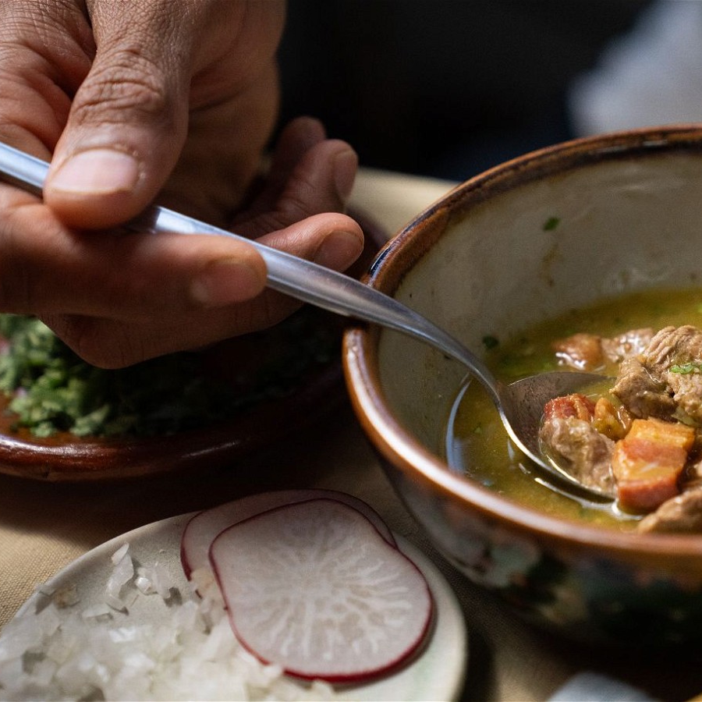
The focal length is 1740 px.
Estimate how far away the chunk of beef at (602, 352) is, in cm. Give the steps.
Endpoints: (551, 345), (653, 337)
Physical span ≈ 2.4 cm
Span in the image = sqrt((653 - 551)^2 + (345 - 337)^2) = 102 px
Distance from the camera = focal length * physical span / span in the image = 1740 * 2.4 / 102 = 40.9 cm
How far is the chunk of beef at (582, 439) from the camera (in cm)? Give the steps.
Endpoints: (583, 394), (583, 486)
Physical span ≈ 1.9 cm
Span in the image = 486 - 394 = 92 px
Distance from the camera = focal length * physical span / span in the image = 1740 * 1.9 / 92 = 35.9 cm
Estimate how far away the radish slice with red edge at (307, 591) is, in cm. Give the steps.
Endpoints: (219, 590), (430, 591)
Physical span ≈ 4.1 cm
Span in the image = sqrt((430 - 219)^2 + (591 - 590)^2) = 211 px
Distance from the camera = focal length * physical span / span in the image = 1740 * 4.1 / 211 = 33.8 cm
